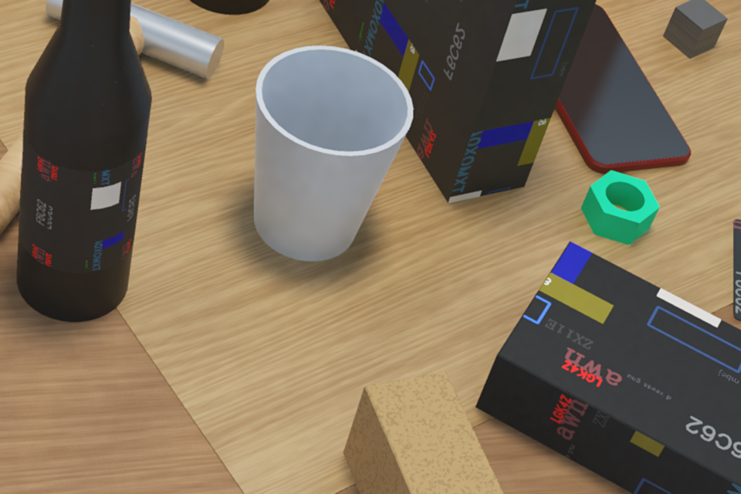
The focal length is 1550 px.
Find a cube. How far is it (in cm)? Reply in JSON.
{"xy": [695, 27], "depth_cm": 107.0}
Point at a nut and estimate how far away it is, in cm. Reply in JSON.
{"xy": [623, 197], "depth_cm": 96.3}
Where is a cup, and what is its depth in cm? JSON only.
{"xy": [329, 114], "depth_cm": 89.0}
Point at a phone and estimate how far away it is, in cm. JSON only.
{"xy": [616, 106], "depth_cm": 102.1}
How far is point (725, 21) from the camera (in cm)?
108.1
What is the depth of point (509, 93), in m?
0.885
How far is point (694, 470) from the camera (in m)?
0.788
